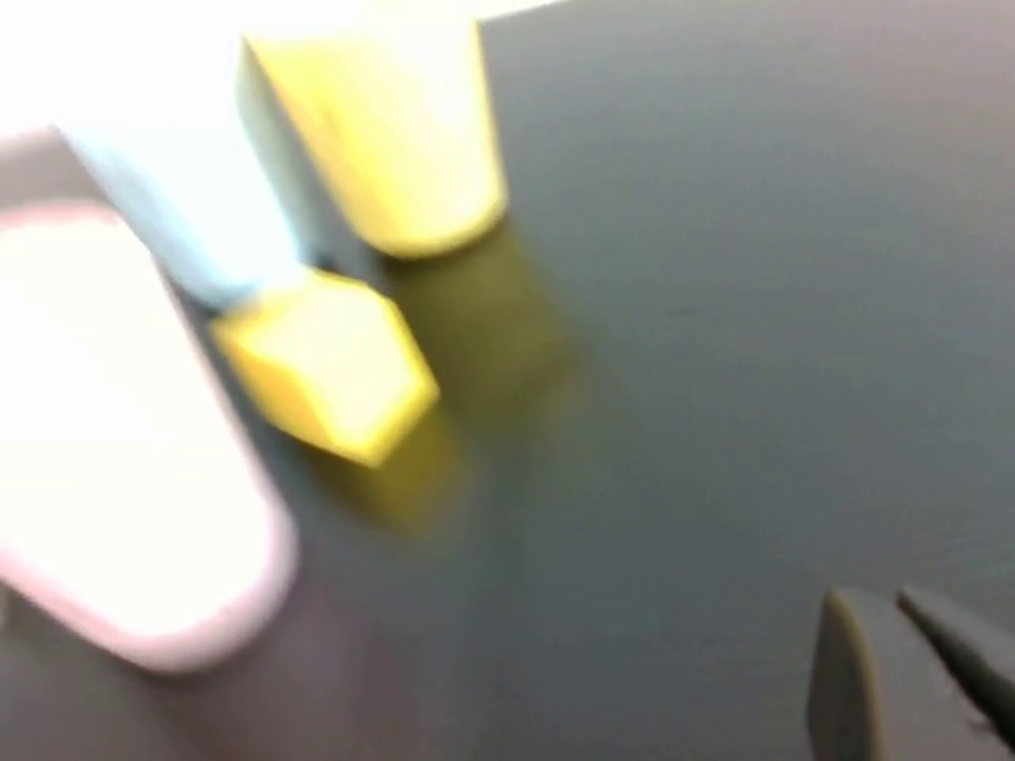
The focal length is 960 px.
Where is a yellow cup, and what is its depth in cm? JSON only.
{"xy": [383, 91], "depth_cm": 31.3}
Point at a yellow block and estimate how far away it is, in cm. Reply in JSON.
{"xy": [325, 355], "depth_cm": 26.8}
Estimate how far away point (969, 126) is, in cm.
33.2
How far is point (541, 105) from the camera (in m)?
0.440
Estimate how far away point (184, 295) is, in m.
0.390
